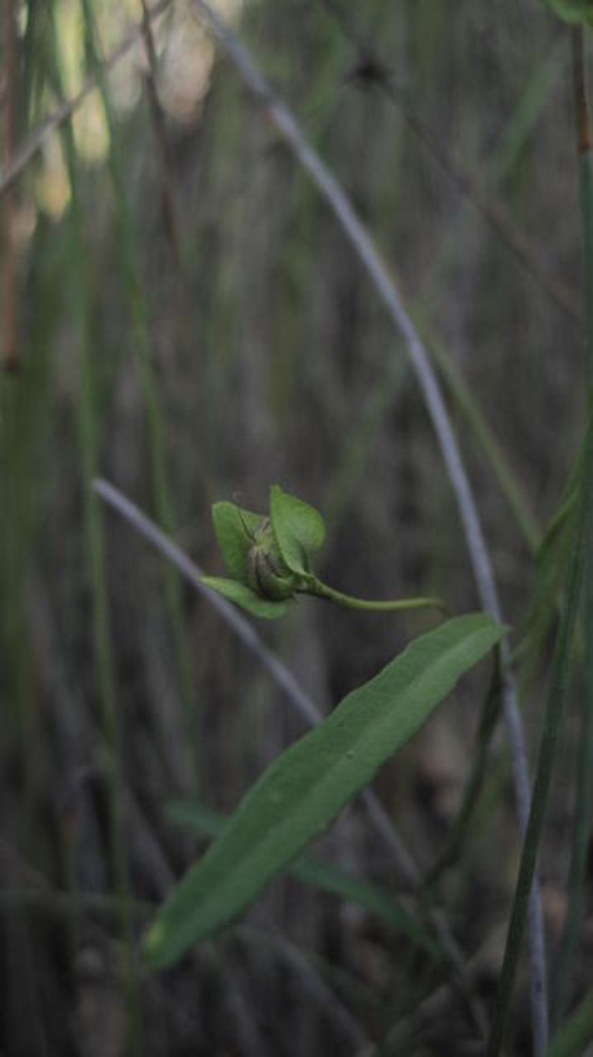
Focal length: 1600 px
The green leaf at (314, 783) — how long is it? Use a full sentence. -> Measured end to end, the green leaf at (314, 783) is approximately 2 inches.
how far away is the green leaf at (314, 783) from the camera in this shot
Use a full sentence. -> From the viewpoint of this photo, the green leaf at (314, 783) is 6 inches away.
